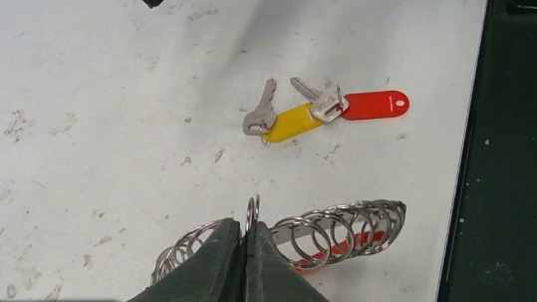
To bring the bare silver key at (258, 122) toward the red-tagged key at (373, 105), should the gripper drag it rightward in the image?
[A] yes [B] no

A

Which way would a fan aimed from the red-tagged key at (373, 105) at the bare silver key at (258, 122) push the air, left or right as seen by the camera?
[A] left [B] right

A

